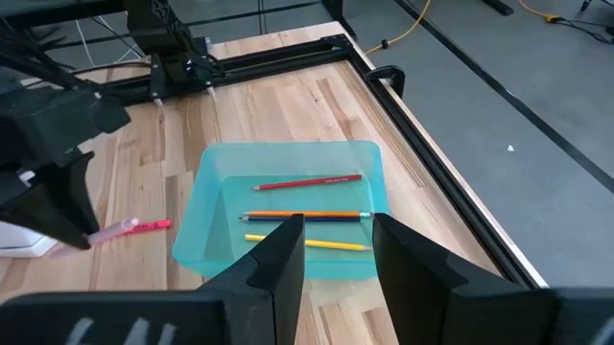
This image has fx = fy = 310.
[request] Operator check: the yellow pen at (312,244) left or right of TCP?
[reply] left
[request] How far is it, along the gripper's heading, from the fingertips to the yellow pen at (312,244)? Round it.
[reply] approx. 27 cm
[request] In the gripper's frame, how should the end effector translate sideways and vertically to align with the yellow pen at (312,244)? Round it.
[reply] 1 cm left / 19 cm down
